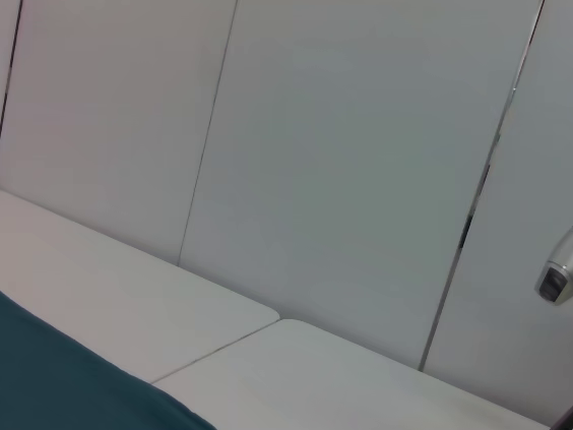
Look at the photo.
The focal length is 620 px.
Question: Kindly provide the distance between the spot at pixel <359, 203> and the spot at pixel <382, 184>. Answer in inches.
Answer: 1.6 inches

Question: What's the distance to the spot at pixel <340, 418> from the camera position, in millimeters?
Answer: 613 millimeters

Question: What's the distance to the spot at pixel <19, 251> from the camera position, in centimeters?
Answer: 82.6 centimeters

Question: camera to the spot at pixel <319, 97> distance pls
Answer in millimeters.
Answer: 824 millimeters

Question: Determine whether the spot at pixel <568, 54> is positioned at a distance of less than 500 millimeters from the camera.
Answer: no

